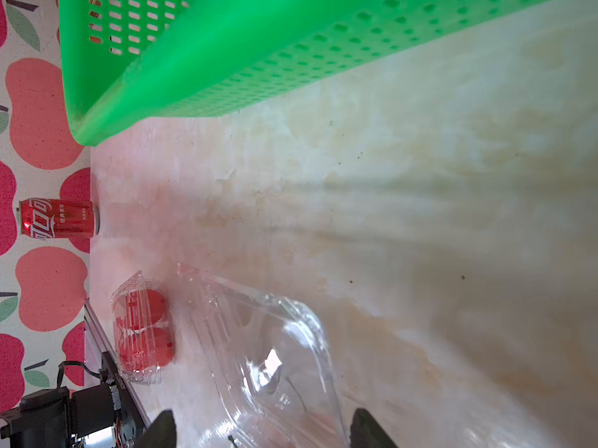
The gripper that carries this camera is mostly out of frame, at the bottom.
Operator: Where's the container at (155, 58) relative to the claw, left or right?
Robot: Easy: left.
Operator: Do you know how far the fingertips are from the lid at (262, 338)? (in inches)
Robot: That's about 4 inches.
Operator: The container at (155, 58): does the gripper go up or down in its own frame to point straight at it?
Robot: It's up.
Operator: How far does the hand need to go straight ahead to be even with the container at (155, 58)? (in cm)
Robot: 6 centimeters or so.
